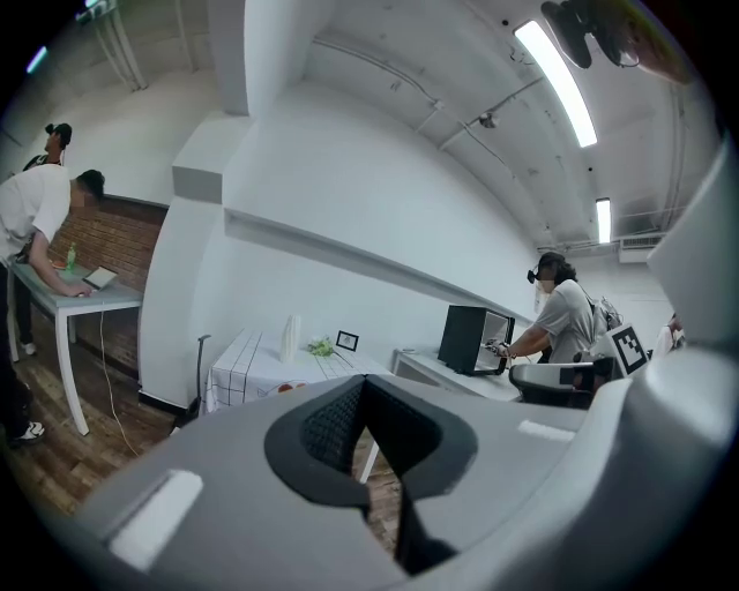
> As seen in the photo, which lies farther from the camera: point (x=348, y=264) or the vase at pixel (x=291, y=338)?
point (x=348, y=264)
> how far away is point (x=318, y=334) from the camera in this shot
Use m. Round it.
~1.3 meters
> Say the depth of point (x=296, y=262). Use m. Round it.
~1.2 meters
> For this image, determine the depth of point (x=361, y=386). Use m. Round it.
~0.1 meters
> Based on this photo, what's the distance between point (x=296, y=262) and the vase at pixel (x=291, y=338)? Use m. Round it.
~0.7 meters
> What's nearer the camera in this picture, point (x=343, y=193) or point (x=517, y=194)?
point (x=343, y=193)
